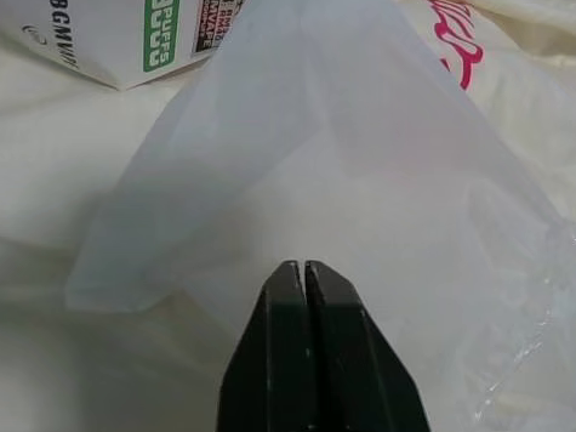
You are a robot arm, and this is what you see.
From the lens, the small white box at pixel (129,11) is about 11.5 cm away.
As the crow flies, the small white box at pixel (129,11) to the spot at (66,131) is 3.3 cm.
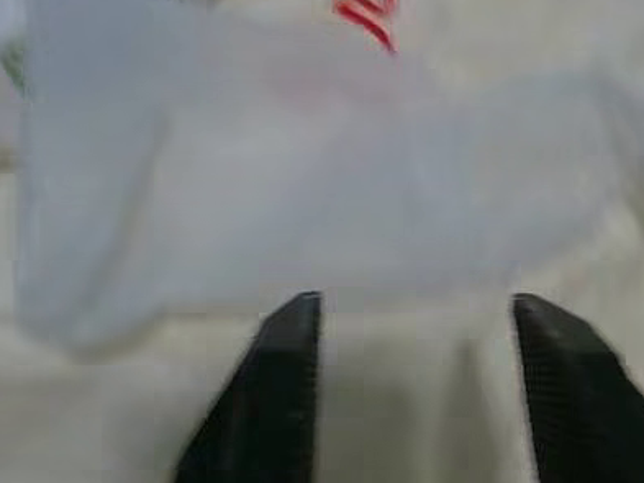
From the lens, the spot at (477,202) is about 18.0 cm away.
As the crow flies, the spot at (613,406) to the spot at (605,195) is 13.4 cm.
